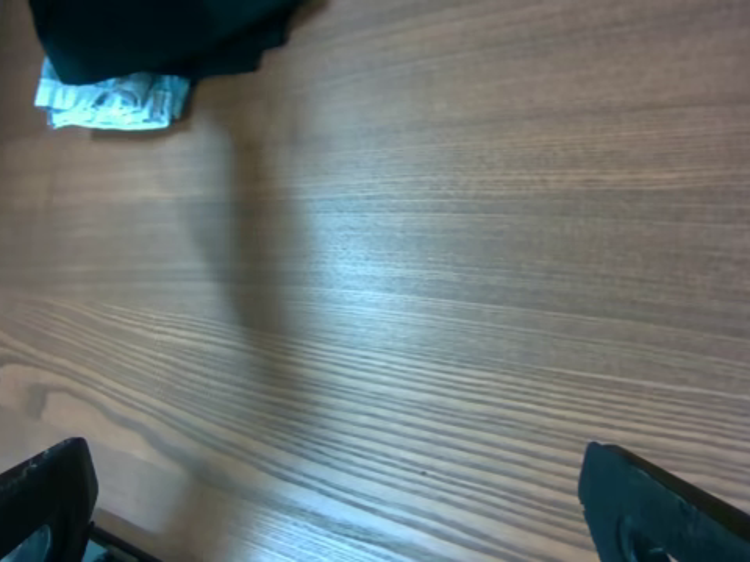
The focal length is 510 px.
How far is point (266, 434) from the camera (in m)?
0.433
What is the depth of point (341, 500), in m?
0.388
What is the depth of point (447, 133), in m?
0.387
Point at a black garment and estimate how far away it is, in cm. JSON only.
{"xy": [194, 39], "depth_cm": 48.9}
